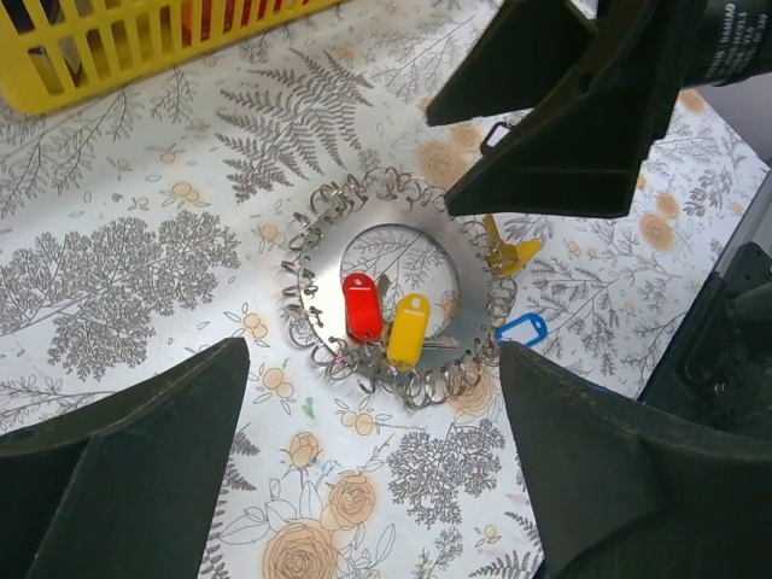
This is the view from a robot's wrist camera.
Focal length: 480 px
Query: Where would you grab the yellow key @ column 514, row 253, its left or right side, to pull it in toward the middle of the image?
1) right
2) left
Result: 2
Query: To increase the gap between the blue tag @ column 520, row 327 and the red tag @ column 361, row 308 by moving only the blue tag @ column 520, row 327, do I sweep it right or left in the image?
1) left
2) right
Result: 2
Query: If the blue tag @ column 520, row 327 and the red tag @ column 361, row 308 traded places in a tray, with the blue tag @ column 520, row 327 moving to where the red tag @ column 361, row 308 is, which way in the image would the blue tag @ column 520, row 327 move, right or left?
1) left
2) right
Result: 1
